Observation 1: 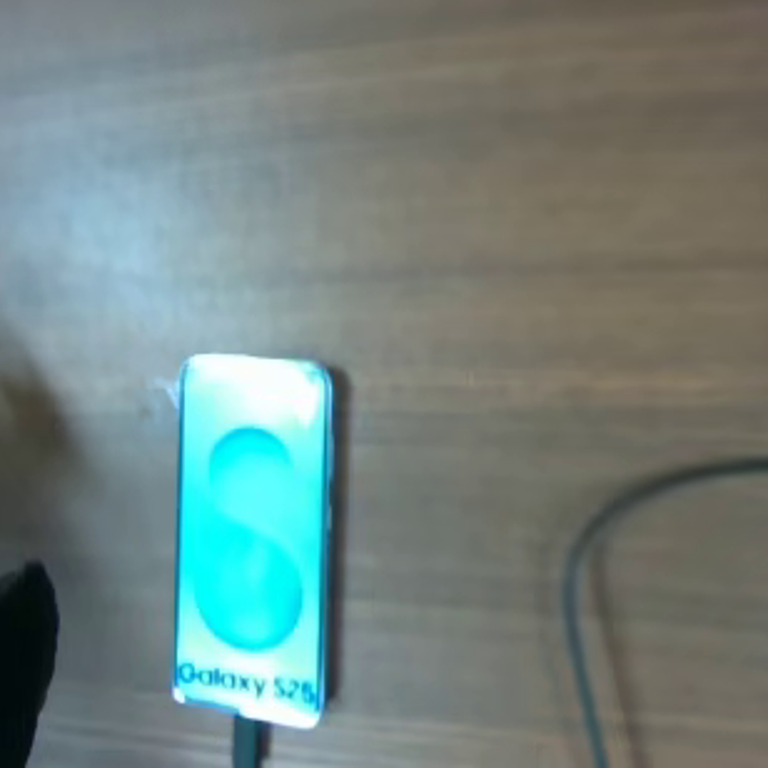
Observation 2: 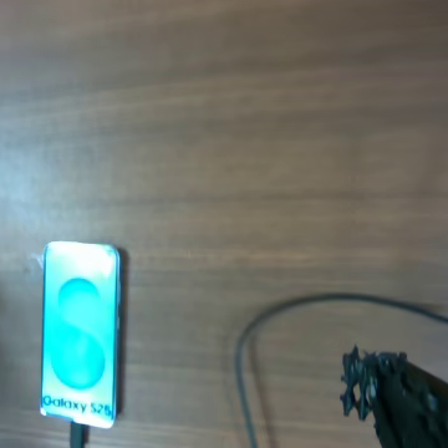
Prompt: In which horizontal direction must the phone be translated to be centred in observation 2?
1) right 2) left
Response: 1

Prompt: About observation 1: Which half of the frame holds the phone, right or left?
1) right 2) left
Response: 2

